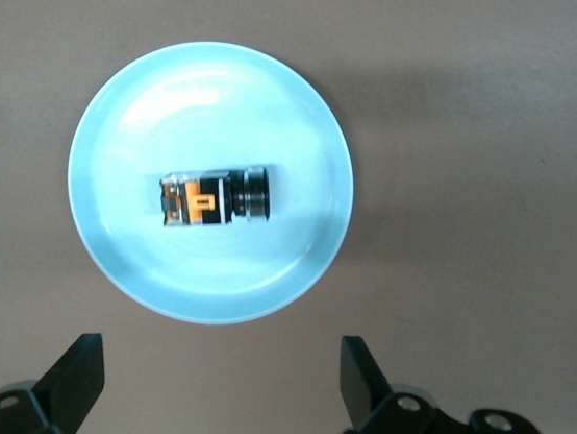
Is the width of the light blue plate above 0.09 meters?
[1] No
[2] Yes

[2]

